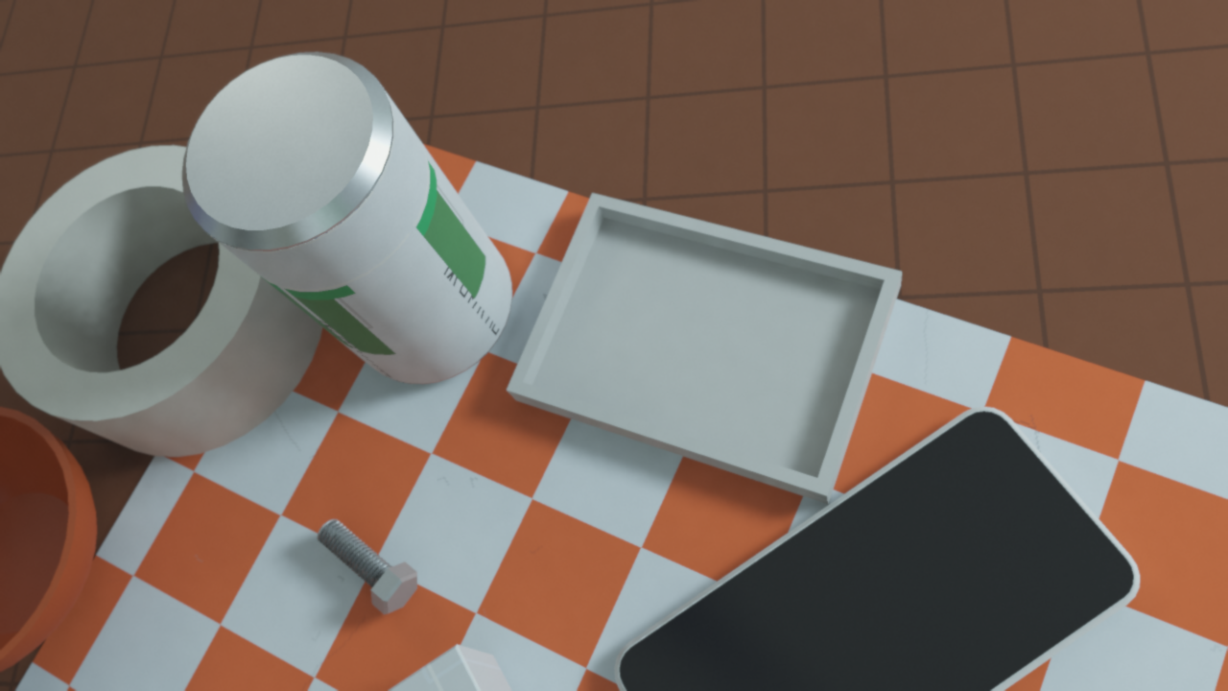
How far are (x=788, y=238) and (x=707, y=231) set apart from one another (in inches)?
1.23

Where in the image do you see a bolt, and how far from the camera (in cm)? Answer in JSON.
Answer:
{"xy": [370, 567], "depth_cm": 36.4}

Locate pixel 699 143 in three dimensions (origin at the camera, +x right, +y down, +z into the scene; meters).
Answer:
(0.034, -0.080, 0.412)

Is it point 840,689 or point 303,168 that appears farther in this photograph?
point 840,689

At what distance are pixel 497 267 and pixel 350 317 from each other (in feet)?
0.222

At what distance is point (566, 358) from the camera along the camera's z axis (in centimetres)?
38.6

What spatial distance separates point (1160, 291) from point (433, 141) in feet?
0.929

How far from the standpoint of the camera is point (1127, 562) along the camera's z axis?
0.316 m

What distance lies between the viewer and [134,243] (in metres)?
0.429

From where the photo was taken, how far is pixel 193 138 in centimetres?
30.6

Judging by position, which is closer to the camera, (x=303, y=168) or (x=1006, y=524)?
(x=303, y=168)

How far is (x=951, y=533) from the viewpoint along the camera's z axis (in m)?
0.330

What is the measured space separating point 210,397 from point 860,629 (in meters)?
0.238

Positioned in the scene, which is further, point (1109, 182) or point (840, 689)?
point (1109, 182)

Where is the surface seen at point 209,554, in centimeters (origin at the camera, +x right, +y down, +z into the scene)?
(-15.1, 7.8, 39.2)

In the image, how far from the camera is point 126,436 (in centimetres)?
38.4

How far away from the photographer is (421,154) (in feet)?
1.049

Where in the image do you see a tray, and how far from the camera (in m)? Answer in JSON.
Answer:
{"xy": [709, 343], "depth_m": 0.377}

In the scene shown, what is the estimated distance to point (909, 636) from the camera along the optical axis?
32.2 cm
